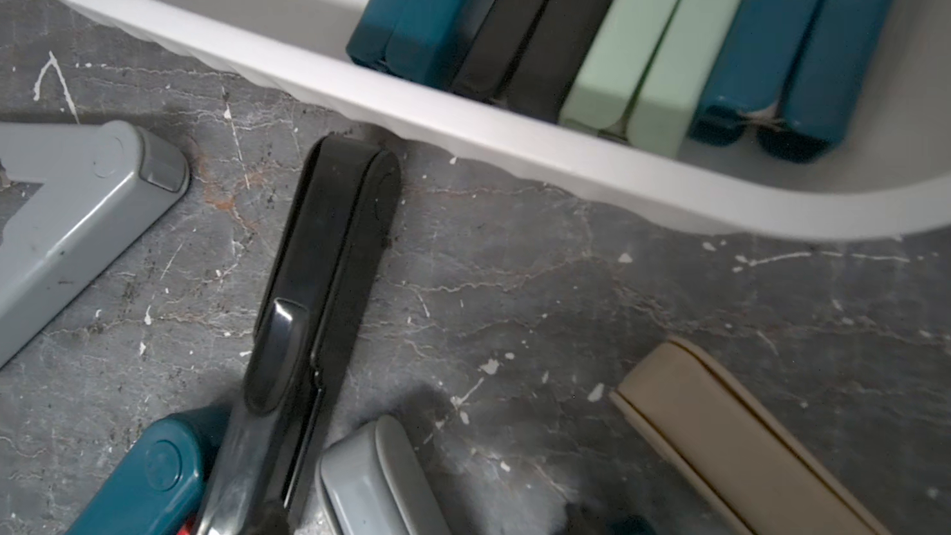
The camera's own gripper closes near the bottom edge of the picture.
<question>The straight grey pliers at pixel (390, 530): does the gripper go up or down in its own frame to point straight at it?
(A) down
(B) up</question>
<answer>(A)</answer>
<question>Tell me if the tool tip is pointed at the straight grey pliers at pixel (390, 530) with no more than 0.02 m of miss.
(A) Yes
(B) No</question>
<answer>(B)</answer>
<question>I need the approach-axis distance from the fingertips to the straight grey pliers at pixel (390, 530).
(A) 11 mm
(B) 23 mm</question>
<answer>(B)</answer>
